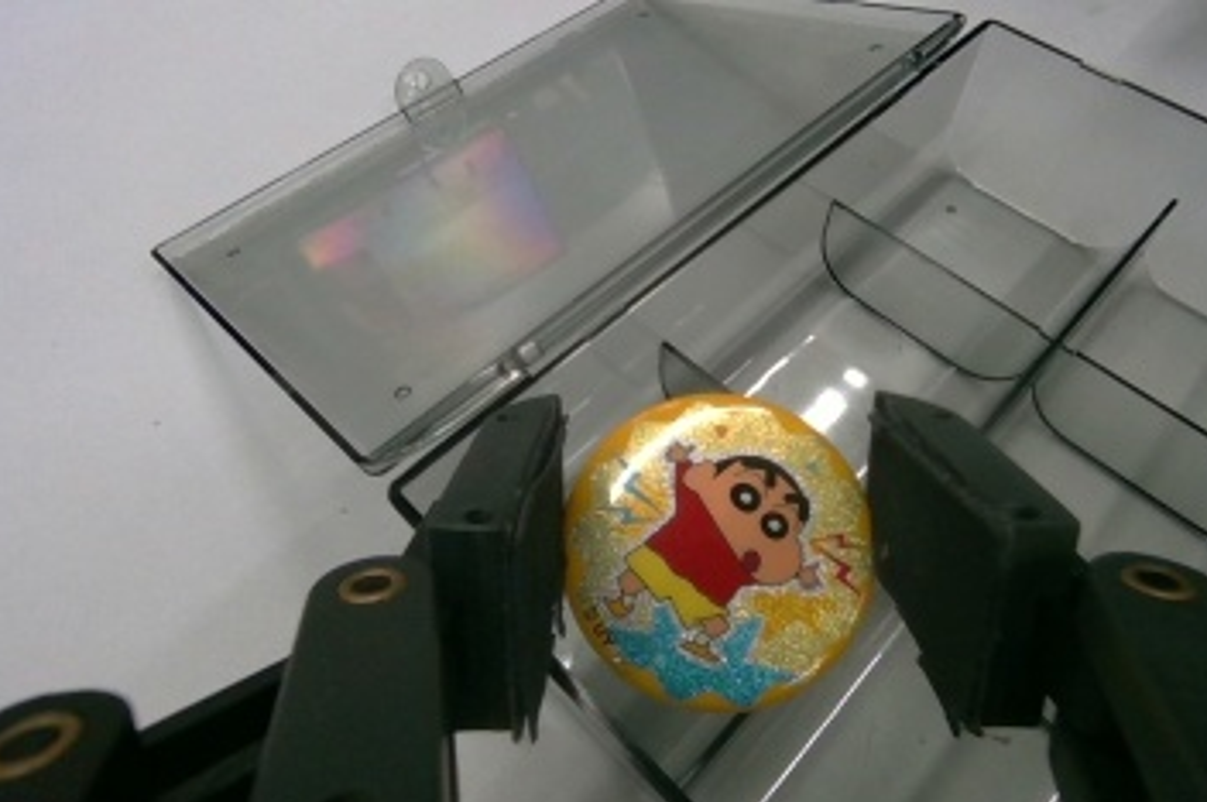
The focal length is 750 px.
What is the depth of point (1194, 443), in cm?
17.0
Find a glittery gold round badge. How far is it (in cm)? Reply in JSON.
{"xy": [718, 567], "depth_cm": 9.1}
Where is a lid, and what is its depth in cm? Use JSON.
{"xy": [413, 272], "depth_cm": 19.6}
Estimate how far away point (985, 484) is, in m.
0.076
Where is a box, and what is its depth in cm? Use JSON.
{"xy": [804, 203], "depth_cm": 21.1}
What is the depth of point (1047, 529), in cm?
6.9
